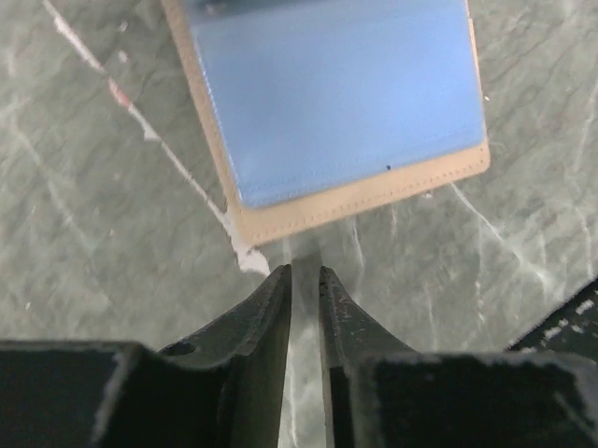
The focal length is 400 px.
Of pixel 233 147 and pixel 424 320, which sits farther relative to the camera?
pixel 424 320

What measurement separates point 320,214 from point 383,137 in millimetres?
37

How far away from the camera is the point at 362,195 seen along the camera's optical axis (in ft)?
0.50

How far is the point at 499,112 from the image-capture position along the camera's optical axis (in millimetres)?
160

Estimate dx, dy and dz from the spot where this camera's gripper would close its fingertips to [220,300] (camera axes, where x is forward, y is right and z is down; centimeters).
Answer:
(0.8, -3.2, 1.1)

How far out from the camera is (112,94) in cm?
13.5

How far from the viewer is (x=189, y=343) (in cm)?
7.9

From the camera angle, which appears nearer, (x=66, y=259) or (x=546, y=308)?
(x=66, y=259)

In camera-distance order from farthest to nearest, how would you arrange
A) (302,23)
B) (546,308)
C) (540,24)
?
(546,308), (540,24), (302,23)

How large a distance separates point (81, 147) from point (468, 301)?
0.17 meters

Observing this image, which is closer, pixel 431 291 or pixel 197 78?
pixel 197 78

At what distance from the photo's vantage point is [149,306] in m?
0.15

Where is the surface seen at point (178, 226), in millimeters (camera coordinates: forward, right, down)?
(149, -43, 1)

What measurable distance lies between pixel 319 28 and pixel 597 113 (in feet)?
0.42

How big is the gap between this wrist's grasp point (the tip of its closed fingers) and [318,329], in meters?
0.03

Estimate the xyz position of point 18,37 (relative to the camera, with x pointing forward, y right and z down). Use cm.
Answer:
(12.7, -8.6, -5.7)

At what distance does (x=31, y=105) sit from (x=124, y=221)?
4.6cm

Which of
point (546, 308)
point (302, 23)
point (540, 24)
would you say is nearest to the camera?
point (302, 23)

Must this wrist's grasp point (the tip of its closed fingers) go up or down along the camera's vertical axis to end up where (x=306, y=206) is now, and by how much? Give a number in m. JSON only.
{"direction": "up", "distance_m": 0.025}

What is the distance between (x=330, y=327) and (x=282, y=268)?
0.172 feet

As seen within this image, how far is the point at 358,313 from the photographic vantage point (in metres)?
0.10

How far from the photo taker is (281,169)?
0.14 meters

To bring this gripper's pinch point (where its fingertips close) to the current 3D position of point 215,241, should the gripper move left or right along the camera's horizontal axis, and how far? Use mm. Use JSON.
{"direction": "left", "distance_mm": 33}

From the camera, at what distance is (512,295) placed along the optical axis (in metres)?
0.18

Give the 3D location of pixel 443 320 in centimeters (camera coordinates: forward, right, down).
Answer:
(17.7, 6.5, 4.3)

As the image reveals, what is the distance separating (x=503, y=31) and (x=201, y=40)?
11.4cm

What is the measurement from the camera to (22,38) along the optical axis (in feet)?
0.42
